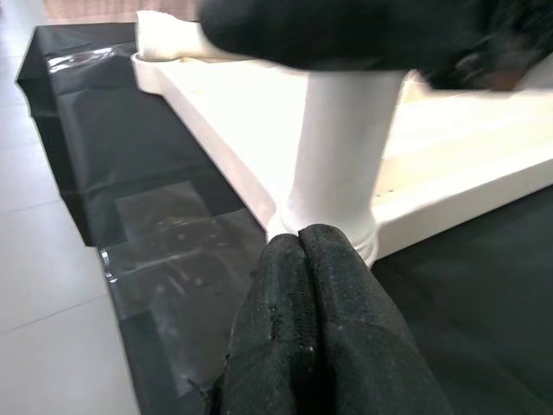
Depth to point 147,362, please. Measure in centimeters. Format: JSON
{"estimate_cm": 14.3}

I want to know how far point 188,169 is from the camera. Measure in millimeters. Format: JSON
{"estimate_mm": 258}

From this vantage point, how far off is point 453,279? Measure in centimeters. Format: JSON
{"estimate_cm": 19.1}

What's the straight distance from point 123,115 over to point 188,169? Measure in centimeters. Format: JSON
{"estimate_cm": 11.4}

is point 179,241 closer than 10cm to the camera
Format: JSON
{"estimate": false}

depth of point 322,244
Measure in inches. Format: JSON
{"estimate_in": 3.2}

